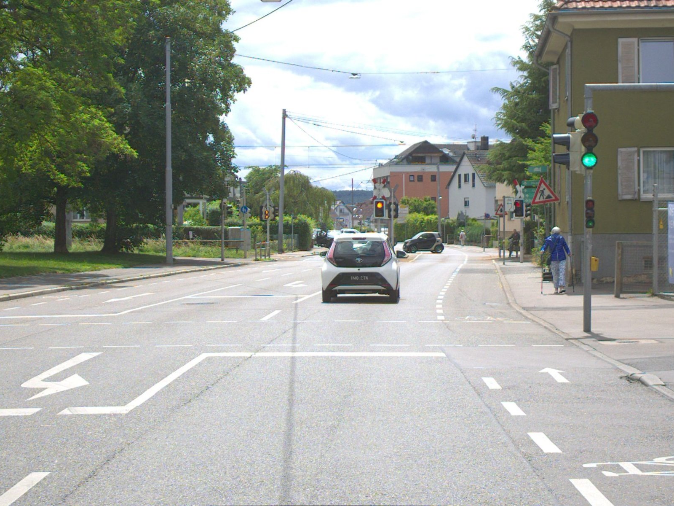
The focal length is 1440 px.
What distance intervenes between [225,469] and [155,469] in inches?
18.2

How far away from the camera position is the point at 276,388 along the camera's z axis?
581 inches

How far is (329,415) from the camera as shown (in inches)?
490

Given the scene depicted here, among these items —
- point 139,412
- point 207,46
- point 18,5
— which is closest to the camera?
point 139,412

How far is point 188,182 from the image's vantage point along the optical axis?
68.8m

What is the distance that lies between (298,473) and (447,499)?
1.33 metres

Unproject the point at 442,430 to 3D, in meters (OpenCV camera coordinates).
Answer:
(0.84, 1.40, 11.51)

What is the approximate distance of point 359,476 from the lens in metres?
9.23

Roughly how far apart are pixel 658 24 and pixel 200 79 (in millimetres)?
35433

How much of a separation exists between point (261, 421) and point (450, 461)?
2536 millimetres

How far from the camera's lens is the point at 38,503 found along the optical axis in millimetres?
8394

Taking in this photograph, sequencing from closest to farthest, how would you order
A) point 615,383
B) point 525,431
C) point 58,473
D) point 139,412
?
point 58,473 < point 525,431 < point 139,412 < point 615,383

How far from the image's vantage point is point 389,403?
13.2 meters

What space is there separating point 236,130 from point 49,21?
83.3ft

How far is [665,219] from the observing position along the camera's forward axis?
1430 inches

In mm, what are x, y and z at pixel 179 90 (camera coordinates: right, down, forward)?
(-7289, -7421, 66497)

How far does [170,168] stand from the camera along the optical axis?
70.0 m

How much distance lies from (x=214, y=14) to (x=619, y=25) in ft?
127

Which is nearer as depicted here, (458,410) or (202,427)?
(202,427)

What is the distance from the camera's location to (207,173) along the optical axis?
66694mm

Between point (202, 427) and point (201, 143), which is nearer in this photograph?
point (202, 427)

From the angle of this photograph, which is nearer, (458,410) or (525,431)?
(525,431)

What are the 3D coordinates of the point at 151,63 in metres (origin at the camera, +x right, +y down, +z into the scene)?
(-8.55, -8.68, 66.51)
